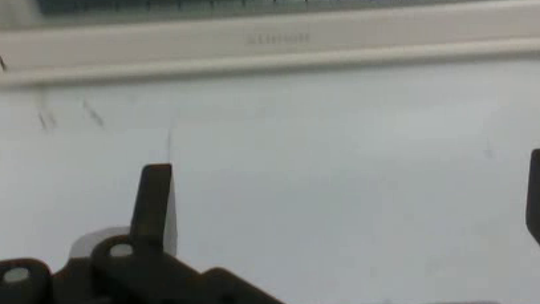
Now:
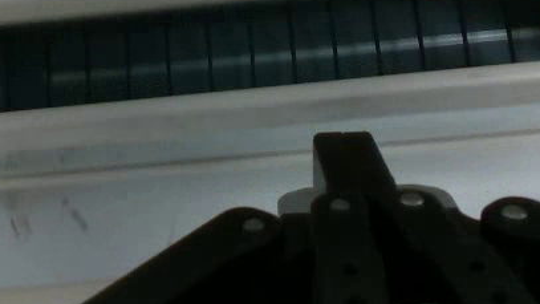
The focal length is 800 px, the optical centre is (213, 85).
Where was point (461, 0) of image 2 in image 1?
out of view
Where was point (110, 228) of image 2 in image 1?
[121, 123]
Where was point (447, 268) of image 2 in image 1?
out of view
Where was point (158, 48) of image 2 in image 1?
out of view
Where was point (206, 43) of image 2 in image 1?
out of view
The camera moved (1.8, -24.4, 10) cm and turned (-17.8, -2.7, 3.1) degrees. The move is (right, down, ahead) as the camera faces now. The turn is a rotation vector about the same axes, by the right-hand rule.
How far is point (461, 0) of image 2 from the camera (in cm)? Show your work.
Match in image 1: out of view, so can't triangulate
Depth ~ 45.4 cm
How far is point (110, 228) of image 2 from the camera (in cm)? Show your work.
Match in image 1: (121, 123)
Lens distortion: small
Without the rotation = (121, 123) rotated by (17.8, 2.7, -3.1) degrees = (152, -126)
Shift in y = -126 - 228 = -354 px
Pixels from centre = -126 - 85 = -211 px
Depth = (focal length * move down - pixels from centre * move ahead) / shift = (800 * (-24.4) - (-211) * 10) / (-354) = (-19520 - (-2110)) / (-354) = -17410 / (-354) = 49.2 cm
